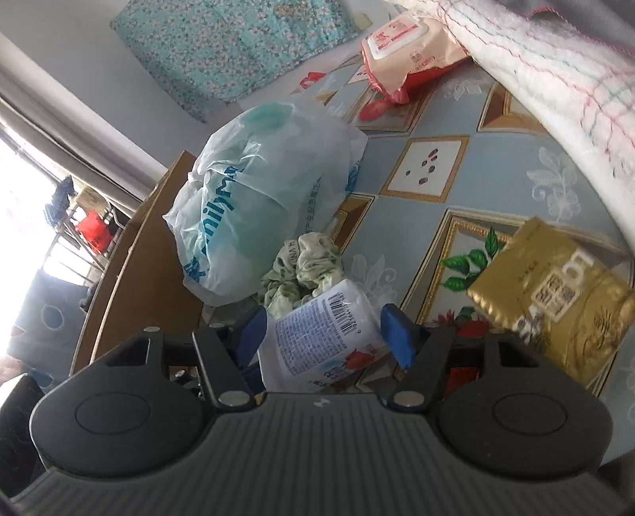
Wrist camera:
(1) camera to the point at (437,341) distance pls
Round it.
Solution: Around 8 cm
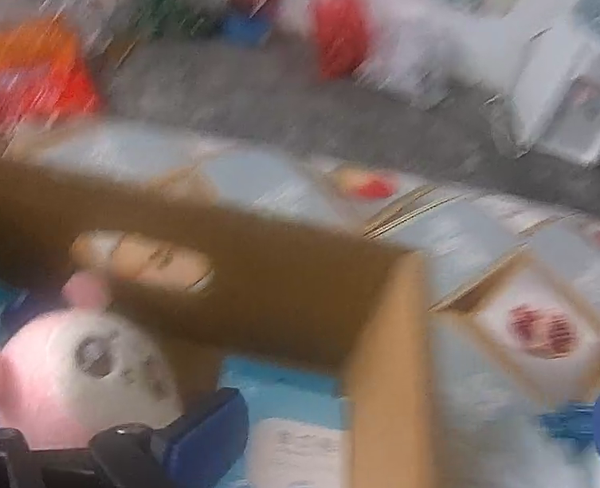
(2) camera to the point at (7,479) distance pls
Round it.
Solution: Around 8 cm
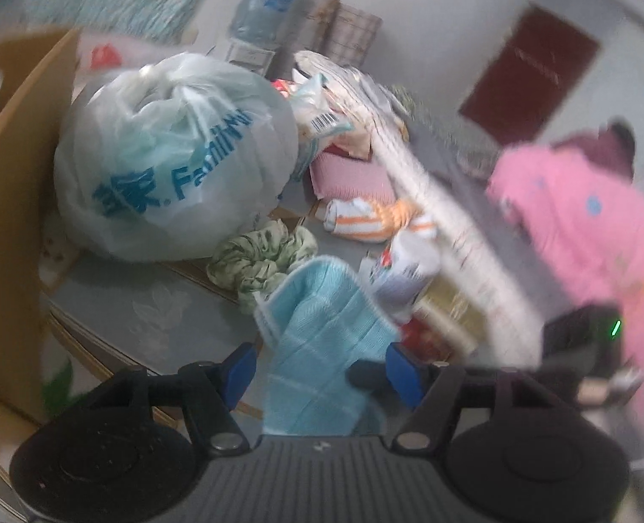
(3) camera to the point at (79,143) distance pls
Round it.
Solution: Around 15 cm
